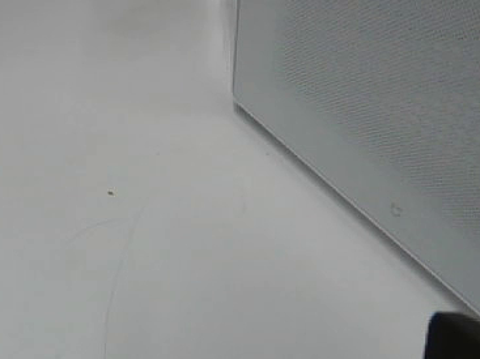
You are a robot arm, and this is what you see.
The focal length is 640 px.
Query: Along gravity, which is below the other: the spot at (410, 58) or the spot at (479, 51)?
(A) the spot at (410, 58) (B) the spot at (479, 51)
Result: (A)
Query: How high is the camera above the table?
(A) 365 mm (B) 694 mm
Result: (A)
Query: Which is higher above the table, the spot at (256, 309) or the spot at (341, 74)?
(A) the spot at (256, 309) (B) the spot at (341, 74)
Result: (B)
